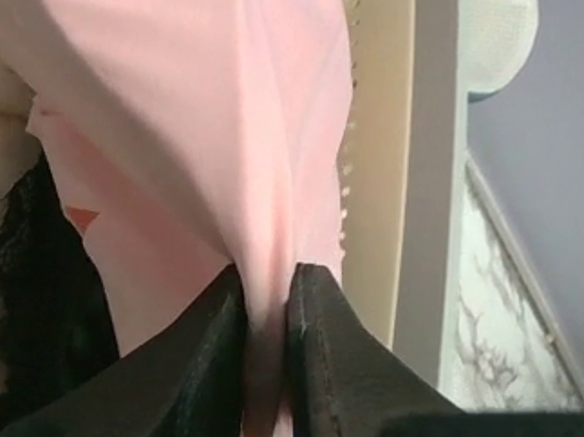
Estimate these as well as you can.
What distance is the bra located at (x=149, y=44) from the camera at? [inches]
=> 5.0 in.
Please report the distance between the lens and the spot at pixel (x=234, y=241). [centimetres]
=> 12.8 cm.
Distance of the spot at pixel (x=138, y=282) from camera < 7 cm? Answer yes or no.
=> No.
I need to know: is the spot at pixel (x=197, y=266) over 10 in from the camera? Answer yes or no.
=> No.
